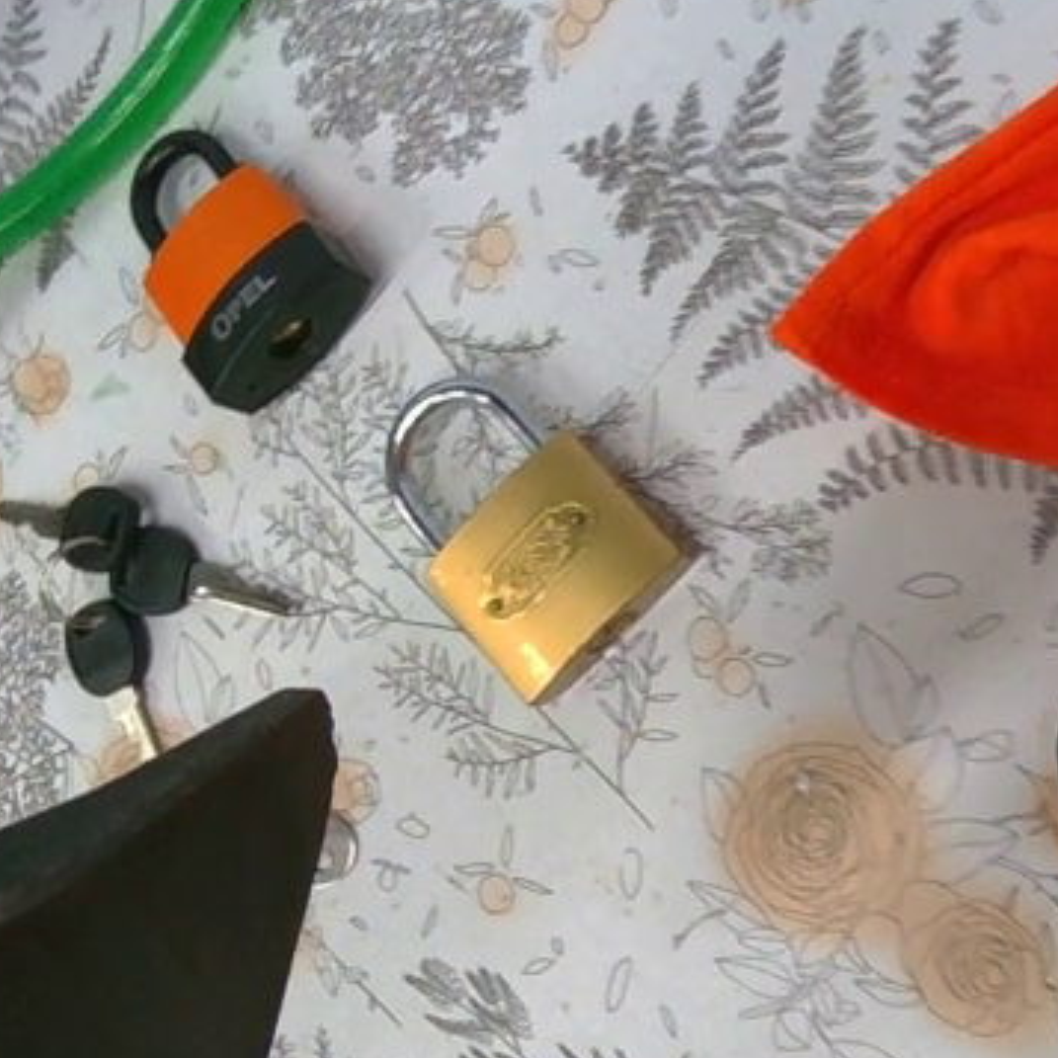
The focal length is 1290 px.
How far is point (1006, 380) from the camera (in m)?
0.26
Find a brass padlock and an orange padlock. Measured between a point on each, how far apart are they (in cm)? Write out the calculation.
Brass padlock: at (555, 564), depth ≈ 27.4 cm
Orange padlock: at (259, 294), depth ≈ 29.2 cm
Difference across the image ≈ 9.3 cm
Depth difference = 29.2 - 27.4 = 1.8 cm
Straight-line distance = √(difference across the image² + depth difference²) = √(9.3² + 1.8²) = 9.5 cm
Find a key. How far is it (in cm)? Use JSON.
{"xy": [102, 635], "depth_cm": 32.3}
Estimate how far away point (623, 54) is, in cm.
29.3
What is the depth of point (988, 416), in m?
0.25
